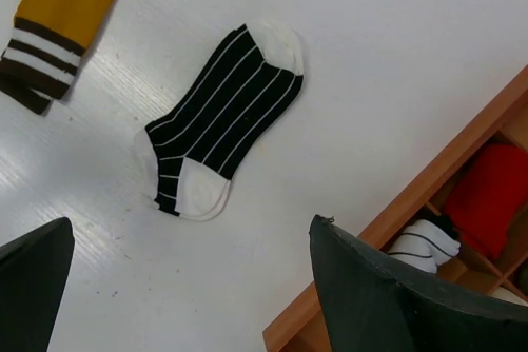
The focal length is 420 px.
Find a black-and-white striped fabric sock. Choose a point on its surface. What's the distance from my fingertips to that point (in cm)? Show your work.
Where the fingertips would meet: at (188, 228), depth ≈ 14.9 cm
Black-and-white striped fabric sock: at (423, 245), depth ≈ 32.2 cm
Ahead = object depth − fingertip depth = 32.2 − 14.9 = 17.3 cm
Right of the fingertips ≈ 17.7 cm
Down from the fingertips ≈ 3.5 cm
Straight-line distance = √(ahead² + right² + down²) = √(17.3² + 17.7² + 3.5²) = 25.0 cm
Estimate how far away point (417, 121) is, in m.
0.377
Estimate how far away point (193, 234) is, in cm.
38.5
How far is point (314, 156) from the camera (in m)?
0.381
